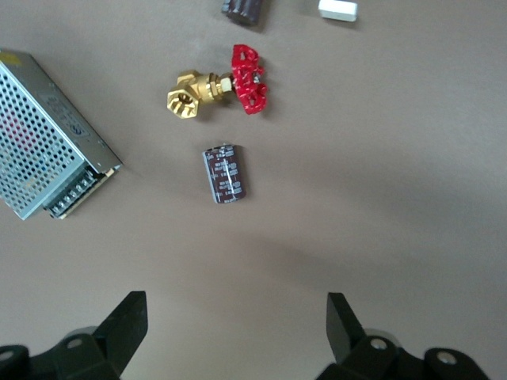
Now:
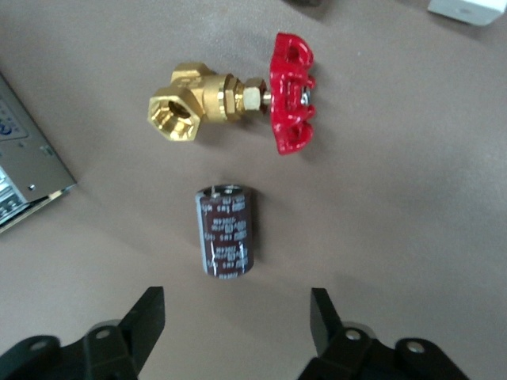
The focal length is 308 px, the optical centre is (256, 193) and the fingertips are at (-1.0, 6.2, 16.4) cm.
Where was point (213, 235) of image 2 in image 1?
[216, 174]
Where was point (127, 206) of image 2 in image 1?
[158, 173]
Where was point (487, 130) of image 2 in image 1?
[375, 82]
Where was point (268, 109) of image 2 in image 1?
[235, 88]
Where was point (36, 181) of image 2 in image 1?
[100, 161]
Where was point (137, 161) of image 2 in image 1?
[161, 140]
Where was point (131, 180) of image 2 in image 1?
[159, 154]
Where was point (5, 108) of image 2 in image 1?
[74, 119]
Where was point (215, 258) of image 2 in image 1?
[220, 189]
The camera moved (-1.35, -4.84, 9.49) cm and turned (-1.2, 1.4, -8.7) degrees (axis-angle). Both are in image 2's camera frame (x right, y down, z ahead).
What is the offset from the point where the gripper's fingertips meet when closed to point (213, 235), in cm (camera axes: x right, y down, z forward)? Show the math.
Same point in image 1: (216, 174)
Lens distortion: small
Without the rotation = (216, 174) rotated by (1.2, -1.4, 8.7) degrees = (212, 161)
Parallax in y = 161 - 235 = -74 px
Pixels from centre = 161 - 193 = -32 px
Depth = (focal length × move down - pixels from centre × move ahead) / parallax = (308 × (-4.84) - (-32) × 9.49) / (-74) = (-1490.72 - (-303.68)) / (-74) = -1187.04 / (-74) = 16.0 cm
Right of the camera = (x - centre x) × depth / focal length = (213 - 256) × 16.0 / 308 = -2.2 cm
Down from the camera = (y - centre y) × depth / focal length = (235 - 193) × 16.0 / 308 = 2.2 cm
Offset = (right, down, depth) - fingertips = (-2.2, 2.2, 16.0) - (-1.0, 6.2, 16.4) = (-1.2, -4.0, -0.4) cm
Between the fingers? no
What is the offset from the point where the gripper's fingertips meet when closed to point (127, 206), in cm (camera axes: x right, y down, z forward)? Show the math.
Same point in image 1: (158, 173)
Lens distortion: small
Without the rotation = (158, 173) rotated by (1.2, -1.4, 8.7) degrees = (154, 151)
Parallax in y = 151 - 206 = -55 px
Pixels from centre = 151 - 193 = -42 px
Depth = (focal length × move down - pixels from centre × move ahead) / parallax = (308 × (-4.84) - (-42) × 9.49) / (-55) = (-1490.72 - (-398.58)) / (-55) = -1092.14 / (-55) = 19.9 cm
Right of the camera = (x - centre x) × depth / focal length = (127 - 256) × 19.9 / 308 = -8.3 cm
Down from the camera = (y - centre y) × depth / focal length = (206 - 193) × 19.9 / 308 = 0.8 cm
Offset = (right, down, depth) - fingertips = (-8.3, 0.8, 19.9) - (-1.0, 6.2, 16.4) = (-7.3, -5.4, 3.5) cm
Between the fingers? no
